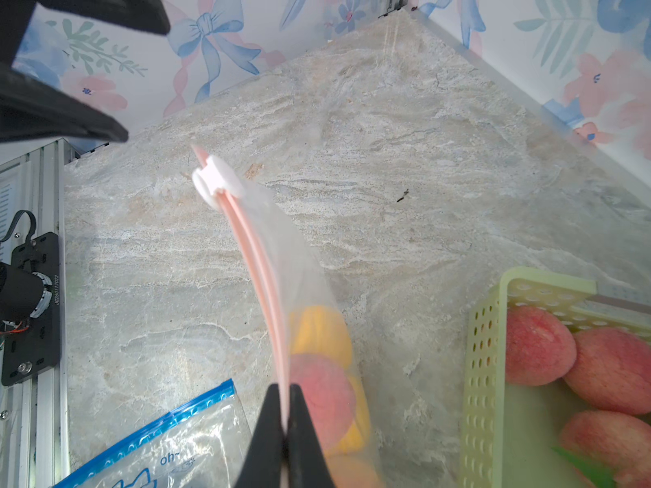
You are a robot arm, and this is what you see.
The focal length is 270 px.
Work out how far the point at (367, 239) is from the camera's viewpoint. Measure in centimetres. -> 35.9
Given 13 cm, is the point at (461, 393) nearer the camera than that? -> no
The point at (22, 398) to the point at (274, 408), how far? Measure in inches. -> 17.0
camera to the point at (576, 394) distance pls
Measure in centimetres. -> 28.6
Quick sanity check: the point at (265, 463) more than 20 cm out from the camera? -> no
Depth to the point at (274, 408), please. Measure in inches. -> 3.1
